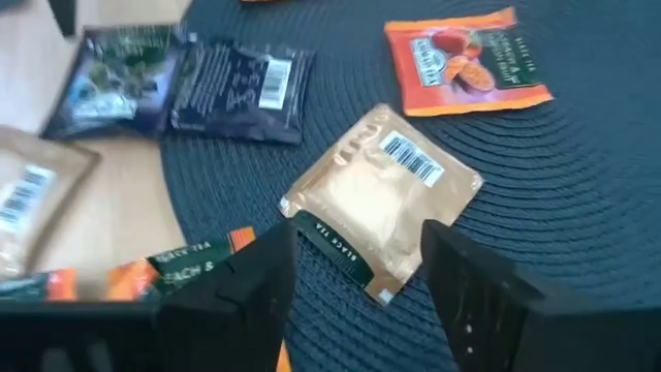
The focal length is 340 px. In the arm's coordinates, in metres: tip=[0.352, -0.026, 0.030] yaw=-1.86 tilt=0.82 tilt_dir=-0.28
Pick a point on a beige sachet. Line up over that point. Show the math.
Beige sachet: pixel (382, 196)
Going straight down, the gripper lands at: (355, 266)
Offset right in the picture: about 0.013 m
Offset up in the picture: about 0.032 m
Picture right, in the arm's axes = (cos(yaw), sin(yaw)) = (cos(-1.86), sin(-1.86)) = (-0.285, -0.958)
Picture up, in the arm's axes = (-sin(yaw), cos(yaw)) = (0.958, -0.285)
Move = offset right * picture right + offset up * picture up = 0.013 * (-0.285, -0.958) + 0.032 * (0.958, -0.285) = (0.027, -0.022) m
Goal = tip + move = (0.352, -0.026) + (0.027, -0.022) = (0.379, -0.048) m
Length of the move = sqrt(0.027^2 + (-0.022)^2) = 0.035 m
Lined up already (within 0.02 m)? 0.035 >= 0.02, so no
